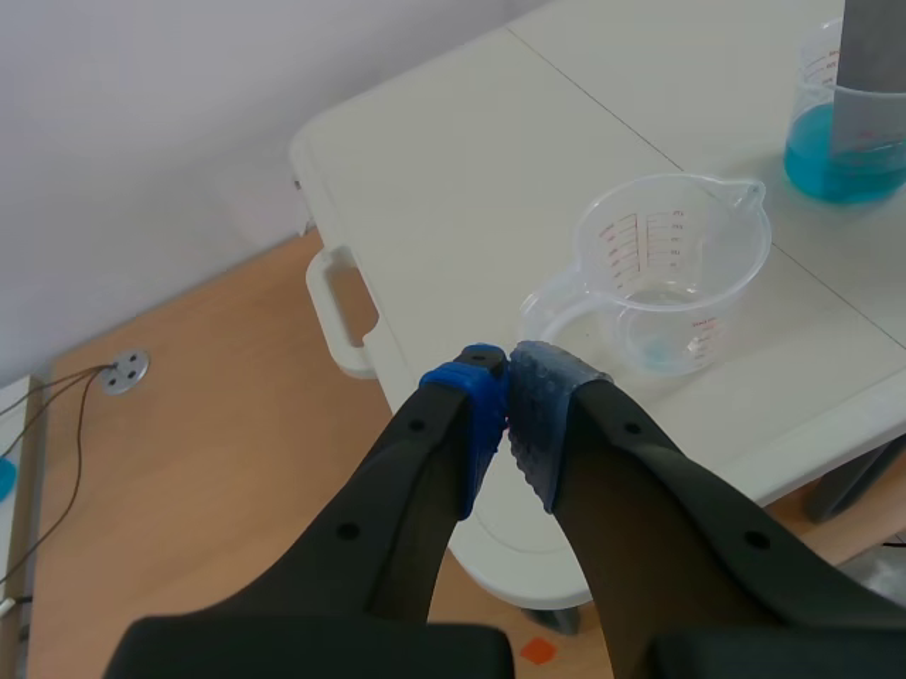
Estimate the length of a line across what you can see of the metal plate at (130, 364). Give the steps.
True size ≈ 7.1 cm
Opposite edges: (104, 389), (145, 352)
Size in pixels = sqrt((145 - 104)^2 + (389 - 352)^2) = 55 px
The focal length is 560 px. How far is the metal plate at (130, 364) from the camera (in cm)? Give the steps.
Depth = focal length * true size / size in pixels = 560 * 7.1 / 55 = 72.3 cm
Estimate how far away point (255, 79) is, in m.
0.67
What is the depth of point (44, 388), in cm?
77.8
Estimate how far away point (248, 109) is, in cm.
69.0
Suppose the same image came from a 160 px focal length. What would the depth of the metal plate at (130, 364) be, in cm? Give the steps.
Depth = focal length * true size / size in pixels = 160 * 7.1 / 55 = 20.7 cm
